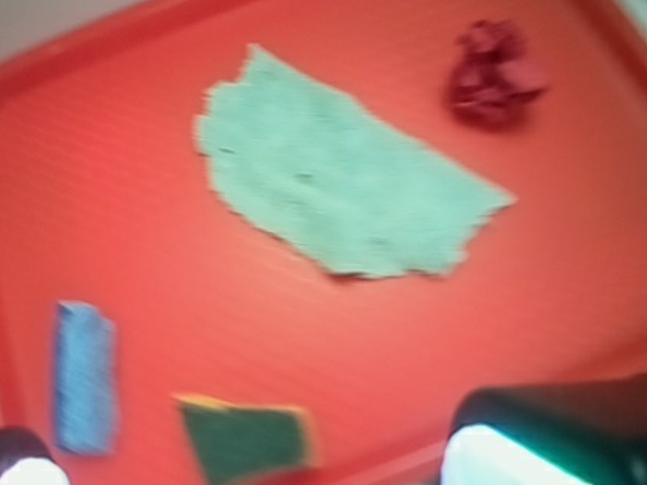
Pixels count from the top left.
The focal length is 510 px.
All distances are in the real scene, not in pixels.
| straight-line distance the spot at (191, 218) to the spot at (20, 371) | 12.5 cm. |
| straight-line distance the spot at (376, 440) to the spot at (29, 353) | 18.8 cm. |
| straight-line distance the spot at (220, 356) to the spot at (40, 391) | 9.9 cm. |
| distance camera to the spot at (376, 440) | 24.5 cm. |
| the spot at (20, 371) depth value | 25.0 cm. |
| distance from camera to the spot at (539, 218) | 27.6 cm. |
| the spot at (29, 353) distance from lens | 25.3 cm. |
